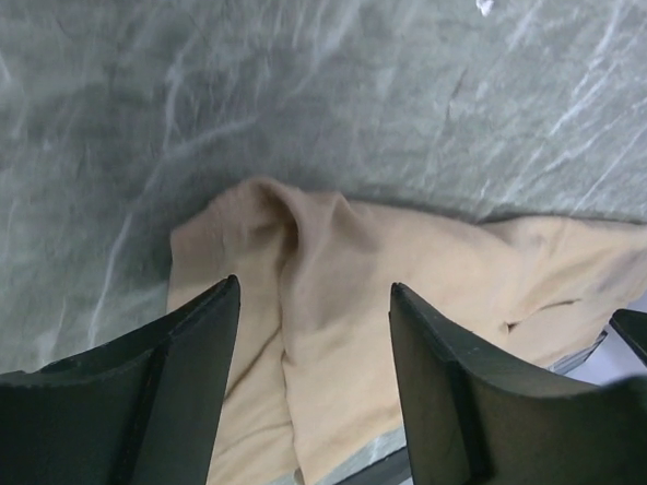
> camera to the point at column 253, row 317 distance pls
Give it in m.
0.186 meters
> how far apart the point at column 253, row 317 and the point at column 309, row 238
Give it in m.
0.052 meters
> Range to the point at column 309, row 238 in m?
0.156 meters
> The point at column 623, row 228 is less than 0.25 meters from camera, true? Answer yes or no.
No
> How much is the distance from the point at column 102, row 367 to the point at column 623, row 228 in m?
0.435 meters
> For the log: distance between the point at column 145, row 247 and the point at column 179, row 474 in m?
0.071 meters
